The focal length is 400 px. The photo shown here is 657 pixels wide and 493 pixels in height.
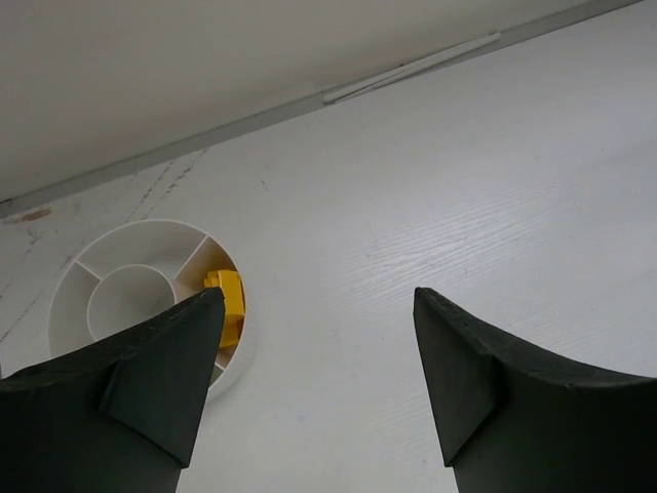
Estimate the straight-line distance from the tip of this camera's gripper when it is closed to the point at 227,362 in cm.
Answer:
17.6

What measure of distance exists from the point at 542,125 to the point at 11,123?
531 mm

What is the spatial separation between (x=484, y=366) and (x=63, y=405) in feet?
0.248

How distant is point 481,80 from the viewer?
466 millimetres

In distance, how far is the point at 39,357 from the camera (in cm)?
37.6

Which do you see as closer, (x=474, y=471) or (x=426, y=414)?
(x=474, y=471)

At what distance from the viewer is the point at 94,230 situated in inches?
16.28

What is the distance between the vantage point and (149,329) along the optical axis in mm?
102

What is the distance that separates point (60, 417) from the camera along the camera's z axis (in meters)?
0.062

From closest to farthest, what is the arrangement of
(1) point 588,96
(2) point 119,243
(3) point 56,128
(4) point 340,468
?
(2) point 119,243 < (4) point 340,468 < (3) point 56,128 < (1) point 588,96

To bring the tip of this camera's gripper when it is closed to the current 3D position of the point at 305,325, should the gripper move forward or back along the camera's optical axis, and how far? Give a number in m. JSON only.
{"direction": "forward", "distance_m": 0.235}

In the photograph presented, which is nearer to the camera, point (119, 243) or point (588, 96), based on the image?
point (119, 243)

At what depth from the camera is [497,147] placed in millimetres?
440

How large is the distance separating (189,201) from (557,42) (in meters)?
0.474

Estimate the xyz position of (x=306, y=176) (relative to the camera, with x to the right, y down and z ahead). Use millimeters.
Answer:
(-27, -81, 431)

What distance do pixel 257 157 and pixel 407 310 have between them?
0.227 m

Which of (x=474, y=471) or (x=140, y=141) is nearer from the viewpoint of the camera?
(x=474, y=471)

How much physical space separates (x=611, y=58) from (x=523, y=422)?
573mm

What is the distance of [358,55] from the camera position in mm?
461

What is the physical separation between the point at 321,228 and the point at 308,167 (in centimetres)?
7.1

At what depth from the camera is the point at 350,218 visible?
41.6cm

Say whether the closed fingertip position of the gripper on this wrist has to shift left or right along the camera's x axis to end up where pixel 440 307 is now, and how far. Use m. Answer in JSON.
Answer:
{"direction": "right", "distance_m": 0.038}

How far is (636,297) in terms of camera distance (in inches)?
15.42

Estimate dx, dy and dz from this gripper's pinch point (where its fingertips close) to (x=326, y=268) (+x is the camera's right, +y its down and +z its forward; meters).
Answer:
(0.001, 0.000, 0.251)

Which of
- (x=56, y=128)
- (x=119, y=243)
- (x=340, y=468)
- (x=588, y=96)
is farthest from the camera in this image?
(x=588, y=96)

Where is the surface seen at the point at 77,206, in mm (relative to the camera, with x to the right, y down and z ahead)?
(-269, -48, 422)

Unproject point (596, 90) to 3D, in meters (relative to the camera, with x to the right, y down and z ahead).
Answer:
(0.309, -0.187, 0.462)
